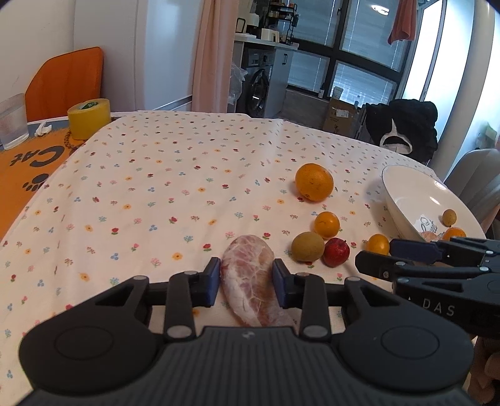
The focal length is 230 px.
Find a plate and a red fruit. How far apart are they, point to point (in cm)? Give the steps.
Plate: at (417, 199), depth ~ 28.5 cm
Red fruit: at (337, 251), depth ~ 18.5 cm
Offset in the image plane ~ 18.9 cm
Depth offset = 28.5 - 18.5 = 10.0 cm
Total distance = sqrt(offset in the image plane**2 + depth offset**2) = sqrt(18.9**2 + 10.0**2) = 21.4 cm
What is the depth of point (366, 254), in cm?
16.6
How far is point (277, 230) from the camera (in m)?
0.217
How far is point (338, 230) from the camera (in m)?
0.211
